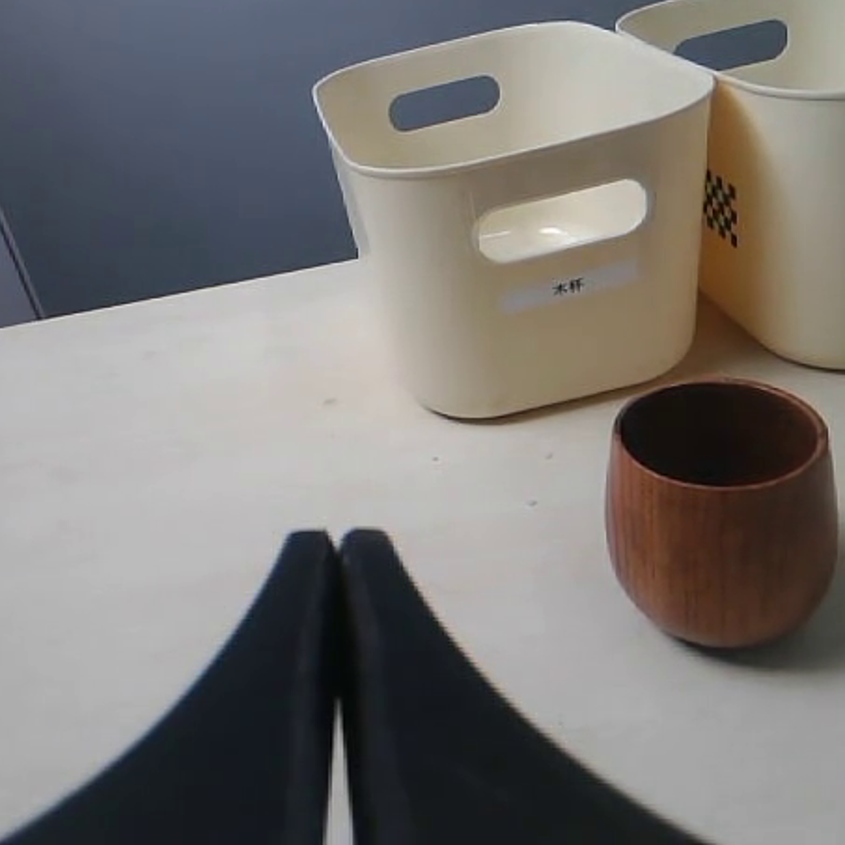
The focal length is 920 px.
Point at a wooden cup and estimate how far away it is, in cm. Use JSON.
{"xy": [719, 510], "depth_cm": 30.4}
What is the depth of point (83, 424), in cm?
59.2
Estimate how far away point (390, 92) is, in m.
0.638
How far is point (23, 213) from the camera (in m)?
1.096
